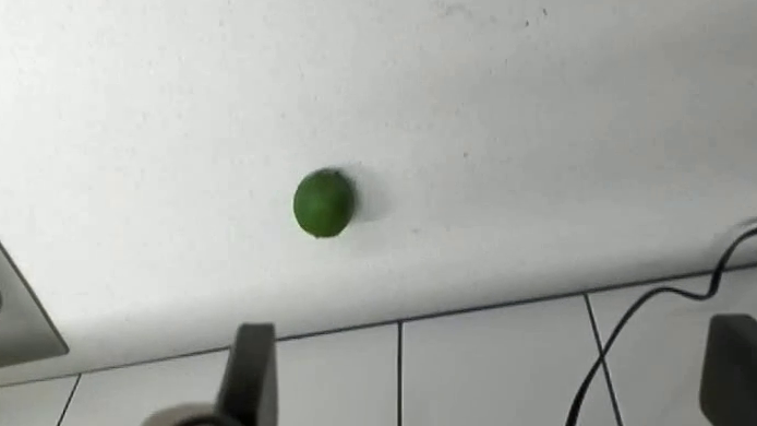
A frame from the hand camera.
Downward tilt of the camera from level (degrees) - 55 deg
